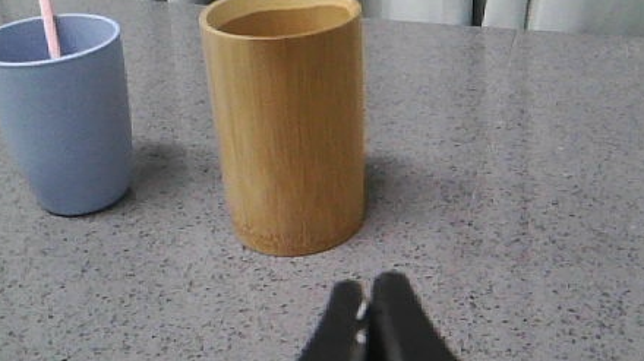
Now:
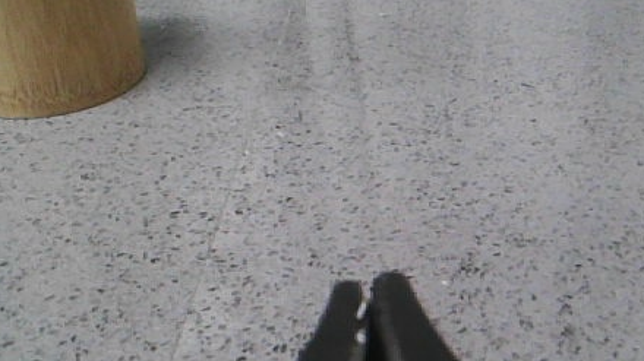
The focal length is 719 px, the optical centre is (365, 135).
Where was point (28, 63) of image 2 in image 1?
[285, 219]
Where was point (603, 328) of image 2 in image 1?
out of view
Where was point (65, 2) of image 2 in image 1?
[319, 177]
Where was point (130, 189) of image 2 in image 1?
hidden
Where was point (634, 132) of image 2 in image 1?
out of view
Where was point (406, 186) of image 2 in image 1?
out of view
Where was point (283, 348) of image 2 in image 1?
out of view
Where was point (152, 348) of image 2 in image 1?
out of view
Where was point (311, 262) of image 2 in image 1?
out of view
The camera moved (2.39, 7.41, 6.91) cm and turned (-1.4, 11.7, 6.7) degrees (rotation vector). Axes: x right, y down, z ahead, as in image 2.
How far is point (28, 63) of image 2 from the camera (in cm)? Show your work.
In image 1: (285, 219)
Lens distortion: small
With the camera's turn undone = (285, 219) rotated by (1.4, -11.7, -6.7) degrees = (141, 222)
Parallax in y = 222 - 63 = 159 px
Pixels from centre = 222 - 135 = 87 px
Depth = (focal length × move down - pixels from centre × move ahead) / parallax = (719 × 7.41 - 87 × 6.91) / 159 = (5327.79 - 601.17) / 159 = 4726.62 / 159 = 29.7 cm
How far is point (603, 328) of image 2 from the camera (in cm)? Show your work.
In image 1: out of view, so can't triangulate
Depth ≈ 20.2 cm
